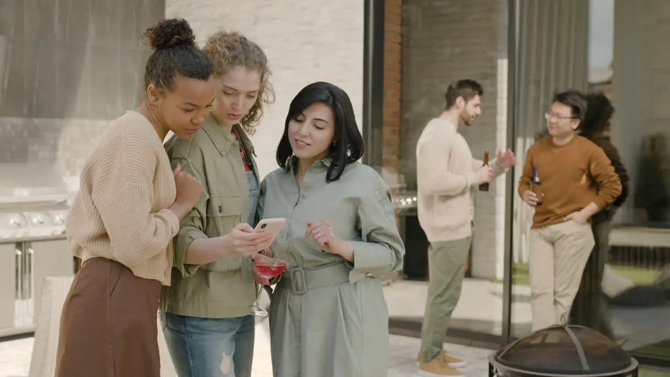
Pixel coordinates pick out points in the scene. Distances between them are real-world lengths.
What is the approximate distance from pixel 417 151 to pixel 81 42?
10.5ft

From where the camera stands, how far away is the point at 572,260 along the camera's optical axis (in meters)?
5.17

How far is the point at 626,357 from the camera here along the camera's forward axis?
3.13 m

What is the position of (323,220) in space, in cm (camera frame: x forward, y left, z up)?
(236, 3, -9)

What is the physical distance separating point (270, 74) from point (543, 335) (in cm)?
159

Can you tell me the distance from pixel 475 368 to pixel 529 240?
93cm

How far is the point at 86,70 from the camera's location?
6875 mm

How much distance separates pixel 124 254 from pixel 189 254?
0.82 ft

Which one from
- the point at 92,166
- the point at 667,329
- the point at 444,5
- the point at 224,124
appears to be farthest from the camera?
the point at 444,5

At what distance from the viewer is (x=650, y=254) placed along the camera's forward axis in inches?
197

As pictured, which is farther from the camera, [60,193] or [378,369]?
[60,193]

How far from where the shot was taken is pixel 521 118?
5523 mm

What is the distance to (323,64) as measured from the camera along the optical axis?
254 inches

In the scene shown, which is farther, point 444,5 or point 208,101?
point 444,5

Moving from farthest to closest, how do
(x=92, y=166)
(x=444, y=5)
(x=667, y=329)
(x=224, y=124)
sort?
(x=444, y=5)
(x=667, y=329)
(x=224, y=124)
(x=92, y=166)

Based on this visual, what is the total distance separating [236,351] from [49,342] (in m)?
1.44

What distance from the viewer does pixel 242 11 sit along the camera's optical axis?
7.03m

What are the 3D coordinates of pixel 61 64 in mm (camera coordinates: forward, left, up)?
(6691, 2265, 1025)

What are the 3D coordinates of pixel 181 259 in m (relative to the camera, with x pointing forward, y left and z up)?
(2.17, 0.41, -0.19)

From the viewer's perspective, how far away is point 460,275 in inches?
205

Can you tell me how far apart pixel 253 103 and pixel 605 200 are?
130 inches

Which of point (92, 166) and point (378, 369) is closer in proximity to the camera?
point (92, 166)

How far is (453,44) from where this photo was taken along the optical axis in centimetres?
588
